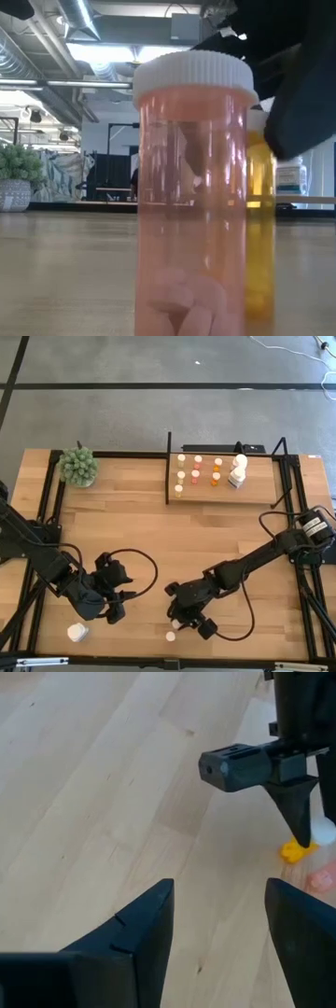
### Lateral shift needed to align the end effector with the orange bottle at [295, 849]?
right 0.095 m

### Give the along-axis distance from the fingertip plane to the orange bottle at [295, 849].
0.184 m

